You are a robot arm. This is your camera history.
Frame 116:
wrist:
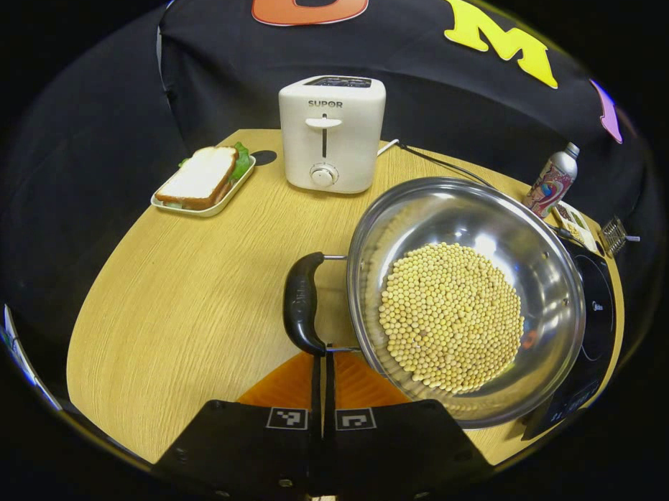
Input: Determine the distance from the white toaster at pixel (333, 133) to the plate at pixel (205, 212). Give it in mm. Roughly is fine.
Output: 185
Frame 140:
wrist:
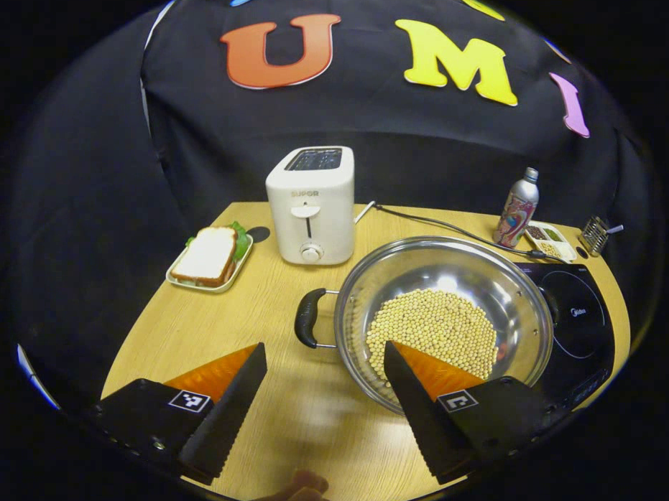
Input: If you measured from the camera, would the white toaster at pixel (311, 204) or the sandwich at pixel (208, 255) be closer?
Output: white toaster
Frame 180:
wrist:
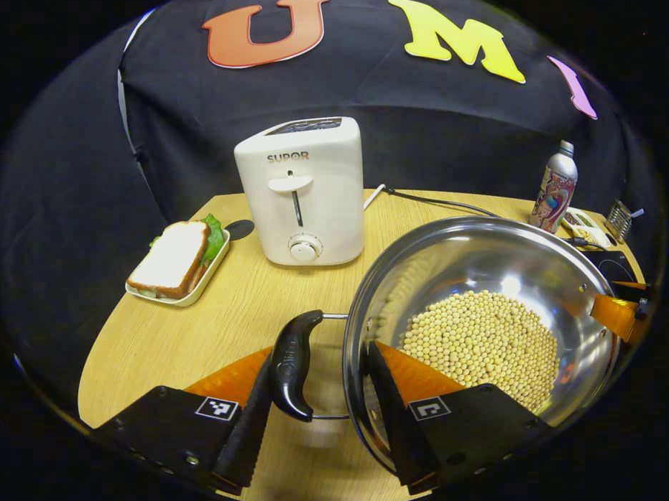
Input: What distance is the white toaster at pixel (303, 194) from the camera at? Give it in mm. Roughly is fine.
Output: 185
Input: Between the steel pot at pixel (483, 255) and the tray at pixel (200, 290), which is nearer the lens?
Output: steel pot
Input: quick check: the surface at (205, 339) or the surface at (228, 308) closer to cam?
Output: surface at (205, 339)
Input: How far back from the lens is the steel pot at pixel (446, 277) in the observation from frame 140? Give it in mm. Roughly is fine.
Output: 293
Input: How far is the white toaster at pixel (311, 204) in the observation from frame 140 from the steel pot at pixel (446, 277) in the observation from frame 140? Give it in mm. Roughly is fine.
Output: 214
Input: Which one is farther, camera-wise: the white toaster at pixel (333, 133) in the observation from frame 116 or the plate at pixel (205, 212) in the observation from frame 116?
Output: plate
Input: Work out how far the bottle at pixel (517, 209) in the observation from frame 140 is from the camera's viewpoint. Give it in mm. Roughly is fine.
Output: 317
